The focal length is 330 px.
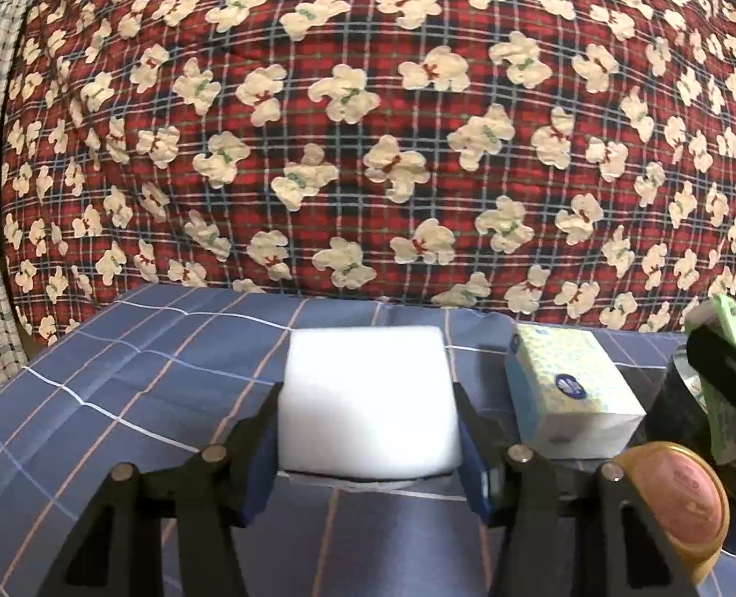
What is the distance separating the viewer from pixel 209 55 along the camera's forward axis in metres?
0.287

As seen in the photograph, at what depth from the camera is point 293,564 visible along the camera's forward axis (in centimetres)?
12.5

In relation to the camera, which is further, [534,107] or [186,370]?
[534,107]

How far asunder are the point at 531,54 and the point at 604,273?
317 mm

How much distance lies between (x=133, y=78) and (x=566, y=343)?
2.031 feet

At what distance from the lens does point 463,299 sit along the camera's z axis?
422mm

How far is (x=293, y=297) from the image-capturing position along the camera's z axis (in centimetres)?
41.5

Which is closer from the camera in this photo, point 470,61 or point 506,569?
point 506,569

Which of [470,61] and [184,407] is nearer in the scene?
[184,407]

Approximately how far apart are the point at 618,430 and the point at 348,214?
343 millimetres

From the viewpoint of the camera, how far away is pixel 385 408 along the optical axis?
9.9cm

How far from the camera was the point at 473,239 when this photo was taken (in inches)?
14.82

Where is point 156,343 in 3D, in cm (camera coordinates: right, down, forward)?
(-22.5, 4.7, 29.5)

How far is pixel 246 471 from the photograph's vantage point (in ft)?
0.232

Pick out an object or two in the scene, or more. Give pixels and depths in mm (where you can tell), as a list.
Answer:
- green pack (728, 430)
- red bear-print blanket (376, 128): 322 mm
- white sponge block (368, 402): 100 mm
- blue checked cloth (124, 370): 246 mm

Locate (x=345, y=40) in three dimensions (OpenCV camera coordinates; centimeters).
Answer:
(-2.5, -28.5, 28.0)

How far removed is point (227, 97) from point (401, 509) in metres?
0.435

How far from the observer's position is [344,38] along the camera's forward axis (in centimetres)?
27.8
